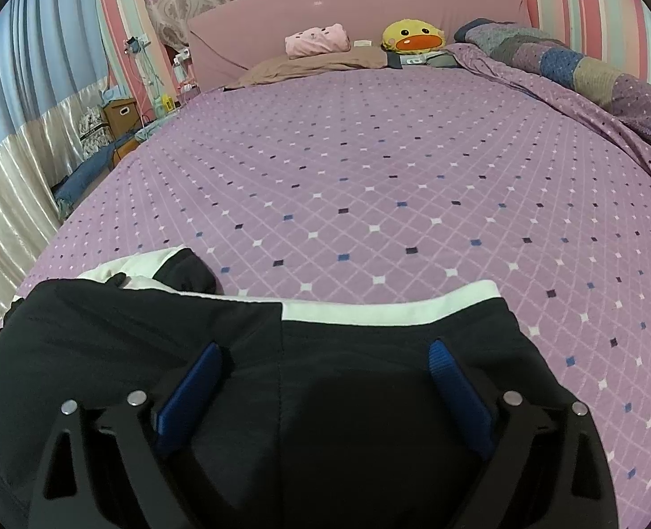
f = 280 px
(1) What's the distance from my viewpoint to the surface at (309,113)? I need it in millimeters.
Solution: 492 mm
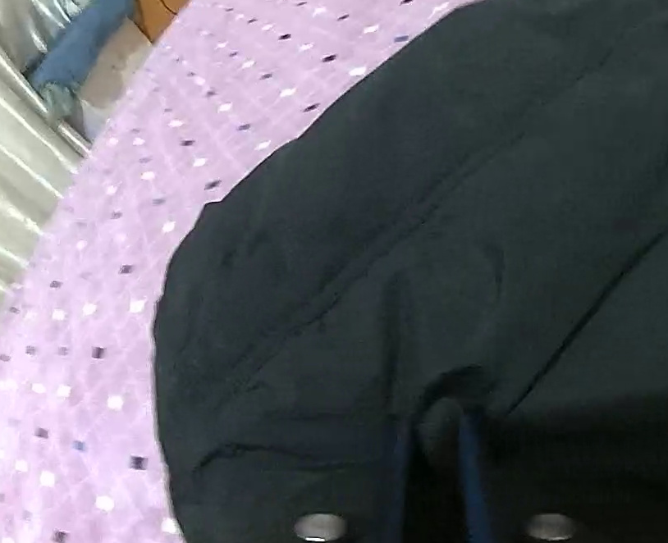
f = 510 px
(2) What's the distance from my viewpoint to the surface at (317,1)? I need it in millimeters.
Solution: 355 mm
